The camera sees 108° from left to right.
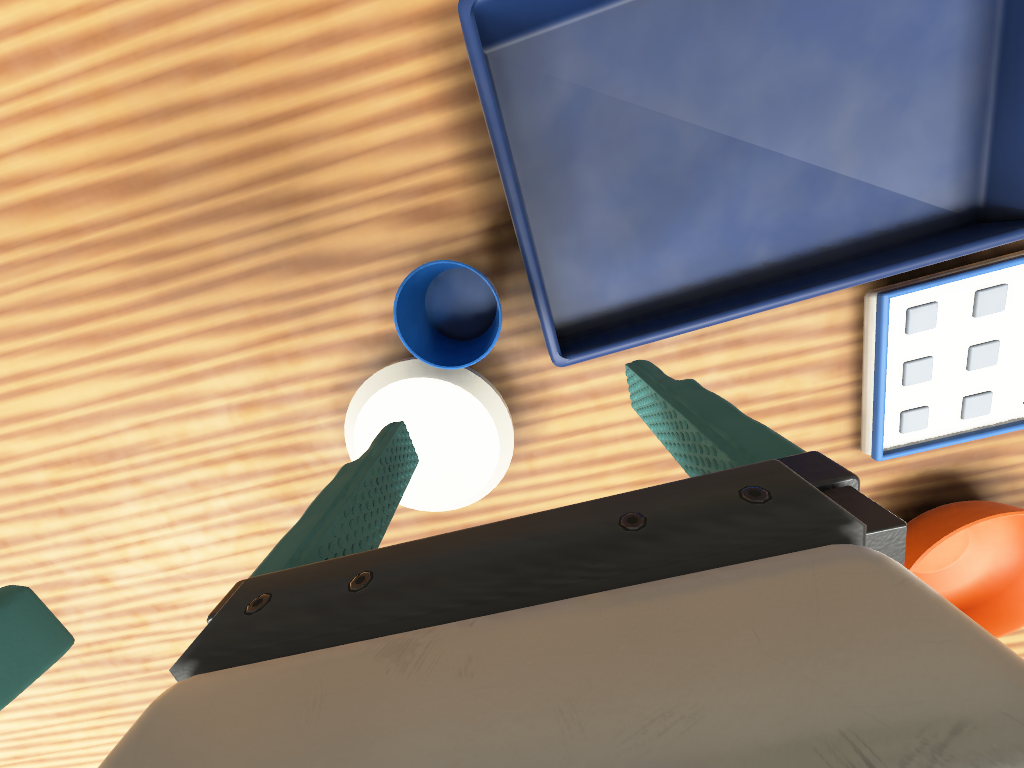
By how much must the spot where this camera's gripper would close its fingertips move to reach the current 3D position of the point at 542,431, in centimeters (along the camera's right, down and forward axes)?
(2.5, 2.8, 15.2)

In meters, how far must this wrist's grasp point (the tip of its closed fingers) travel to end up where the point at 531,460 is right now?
0.172

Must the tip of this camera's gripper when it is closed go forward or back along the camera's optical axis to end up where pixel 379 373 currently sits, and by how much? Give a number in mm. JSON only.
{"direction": "forward", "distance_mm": 87}

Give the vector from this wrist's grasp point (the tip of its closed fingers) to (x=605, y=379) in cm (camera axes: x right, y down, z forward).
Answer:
(7.8, -1.9, 13.6)

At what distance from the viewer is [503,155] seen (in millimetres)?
224

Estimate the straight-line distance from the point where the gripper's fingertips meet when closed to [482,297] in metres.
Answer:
0.136

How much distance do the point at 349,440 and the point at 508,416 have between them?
0.403ft

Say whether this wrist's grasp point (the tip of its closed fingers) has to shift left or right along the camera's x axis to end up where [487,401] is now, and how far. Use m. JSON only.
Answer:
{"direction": "left", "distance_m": 0.021}

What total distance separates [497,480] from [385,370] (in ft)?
0.400

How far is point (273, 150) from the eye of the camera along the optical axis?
267mm

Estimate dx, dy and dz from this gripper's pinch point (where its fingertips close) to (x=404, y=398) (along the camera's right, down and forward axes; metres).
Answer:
(-0.080, -0.005, 0.083)

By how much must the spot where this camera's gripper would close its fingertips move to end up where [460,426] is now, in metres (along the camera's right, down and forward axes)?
(-0.041, 0.016, 0.090)

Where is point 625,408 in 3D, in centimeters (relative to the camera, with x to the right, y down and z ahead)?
(10.1, 2.2, 33.0)

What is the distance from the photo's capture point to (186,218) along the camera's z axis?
281mm

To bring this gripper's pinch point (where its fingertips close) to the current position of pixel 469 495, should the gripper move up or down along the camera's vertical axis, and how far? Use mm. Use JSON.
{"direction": "down", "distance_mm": 73}

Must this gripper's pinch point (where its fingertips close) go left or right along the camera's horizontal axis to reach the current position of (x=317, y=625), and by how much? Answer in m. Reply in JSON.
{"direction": "left", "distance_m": 0.035}

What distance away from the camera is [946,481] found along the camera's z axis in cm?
35.4

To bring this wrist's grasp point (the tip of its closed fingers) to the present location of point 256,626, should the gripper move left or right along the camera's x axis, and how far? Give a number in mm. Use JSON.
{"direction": "left", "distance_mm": 47}

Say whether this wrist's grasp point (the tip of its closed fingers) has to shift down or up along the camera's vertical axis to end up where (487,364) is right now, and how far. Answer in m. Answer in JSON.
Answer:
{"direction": "up", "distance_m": 0.032}

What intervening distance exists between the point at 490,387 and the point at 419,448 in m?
0.071
